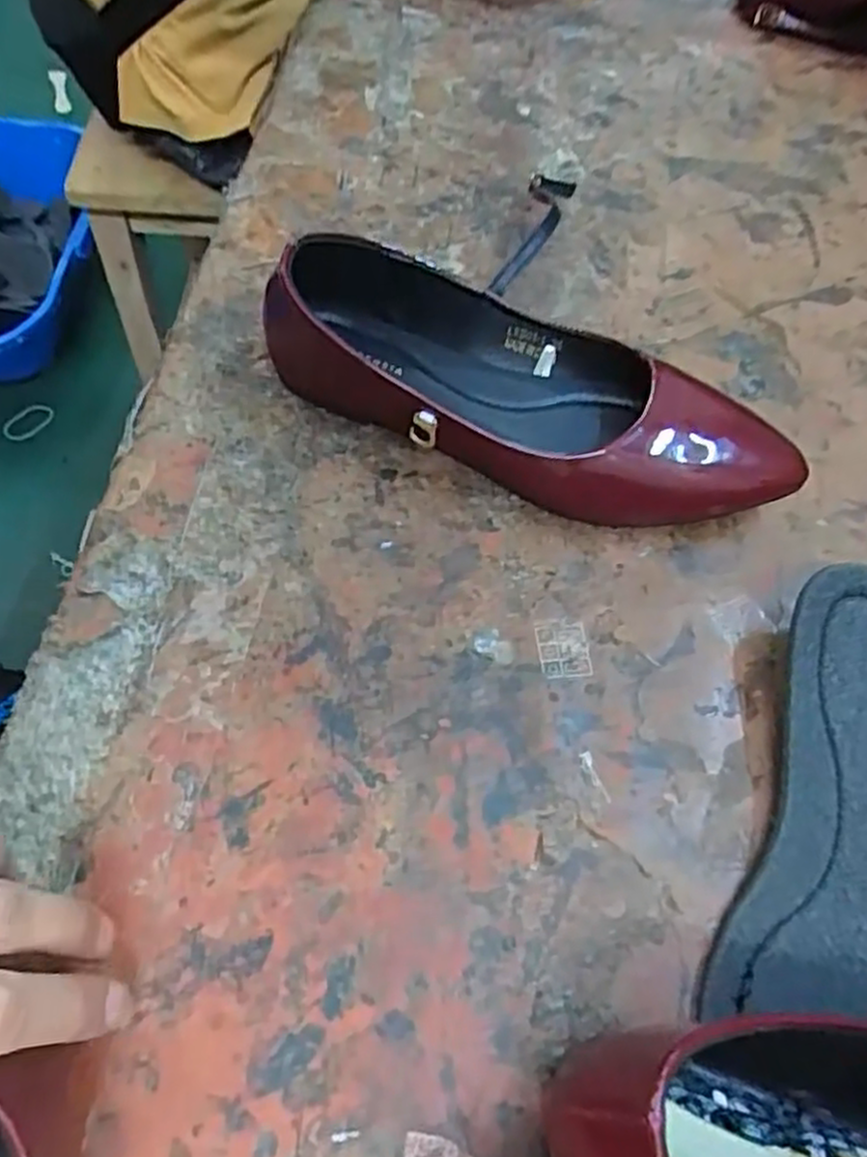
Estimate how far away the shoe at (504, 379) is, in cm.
33.5
